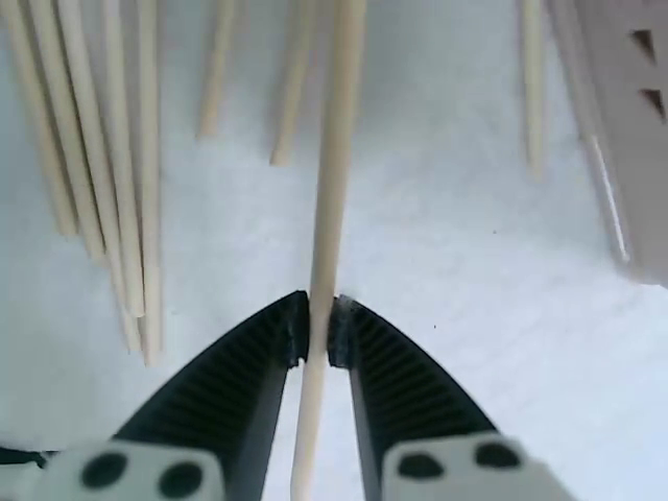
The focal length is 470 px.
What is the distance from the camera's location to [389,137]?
163 mm

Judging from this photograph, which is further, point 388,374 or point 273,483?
point 273,483

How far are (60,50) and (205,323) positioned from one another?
103 millimetres

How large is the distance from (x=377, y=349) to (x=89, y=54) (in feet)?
0.404

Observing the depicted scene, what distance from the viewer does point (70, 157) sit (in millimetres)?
155

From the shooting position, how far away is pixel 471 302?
0.189 meters

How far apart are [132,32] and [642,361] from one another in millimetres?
236

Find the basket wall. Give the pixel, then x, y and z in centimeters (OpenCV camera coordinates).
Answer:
(625, 124), at (8.9, -3.6, 14.2)

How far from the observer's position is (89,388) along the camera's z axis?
0.619 feet

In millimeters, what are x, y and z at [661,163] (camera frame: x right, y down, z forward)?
(93, -23, 133)

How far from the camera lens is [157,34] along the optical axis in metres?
0.146

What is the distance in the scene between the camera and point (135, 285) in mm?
175

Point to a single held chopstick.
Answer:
(339, 124)

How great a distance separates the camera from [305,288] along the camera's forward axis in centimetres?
18.1

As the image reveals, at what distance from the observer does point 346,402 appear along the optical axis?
20.1cm

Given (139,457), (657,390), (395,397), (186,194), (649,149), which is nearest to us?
(139,457)

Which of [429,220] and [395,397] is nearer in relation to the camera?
[395,397]

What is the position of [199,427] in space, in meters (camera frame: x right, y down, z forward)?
(-0.023, 0.033, 0.087)

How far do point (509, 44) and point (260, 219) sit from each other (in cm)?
10.2
